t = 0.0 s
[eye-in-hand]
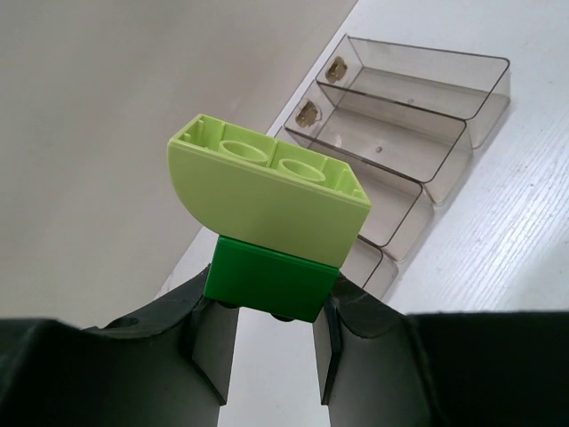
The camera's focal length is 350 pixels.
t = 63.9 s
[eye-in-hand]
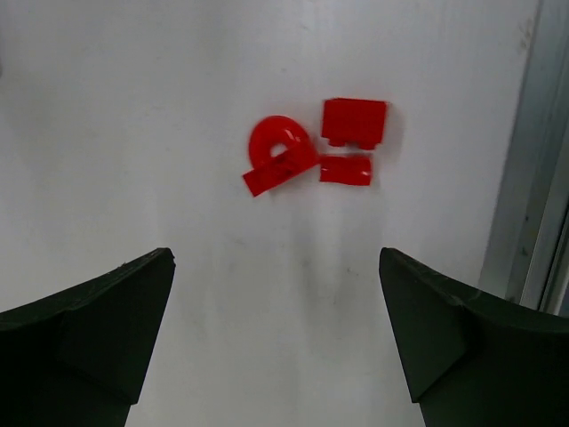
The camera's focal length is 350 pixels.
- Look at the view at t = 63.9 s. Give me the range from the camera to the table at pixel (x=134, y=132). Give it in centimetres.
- Close to 25.4 cm.
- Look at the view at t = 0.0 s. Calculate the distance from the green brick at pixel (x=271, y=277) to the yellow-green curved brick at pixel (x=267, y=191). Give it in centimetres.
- It's about 2.5 cm.
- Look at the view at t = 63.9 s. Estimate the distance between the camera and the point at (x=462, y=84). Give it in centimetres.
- I'd say 17.7 cm.
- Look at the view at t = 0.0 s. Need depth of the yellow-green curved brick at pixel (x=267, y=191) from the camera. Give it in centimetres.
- Roughly 7.9 cm from the viewpoint.
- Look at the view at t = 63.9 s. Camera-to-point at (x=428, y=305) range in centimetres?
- It's about 10.0 cm away.
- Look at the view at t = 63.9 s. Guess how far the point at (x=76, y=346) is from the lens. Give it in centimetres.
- 8.5 cm from the camera.
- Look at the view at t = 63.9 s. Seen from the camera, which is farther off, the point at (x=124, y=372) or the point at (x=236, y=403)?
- My answer is the point at (x=236, y=403).
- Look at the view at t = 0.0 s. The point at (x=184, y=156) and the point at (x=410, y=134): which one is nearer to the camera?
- Should be the point at (x=184, y=156).
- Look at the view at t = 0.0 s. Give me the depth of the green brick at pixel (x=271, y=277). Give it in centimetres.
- The depth is 9.1 cm.
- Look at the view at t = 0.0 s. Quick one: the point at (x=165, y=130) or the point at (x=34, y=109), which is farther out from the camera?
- The point at (x=165, y=130) is farther.
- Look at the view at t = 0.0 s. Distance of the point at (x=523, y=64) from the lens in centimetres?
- Somewhere near 40.2 cm.
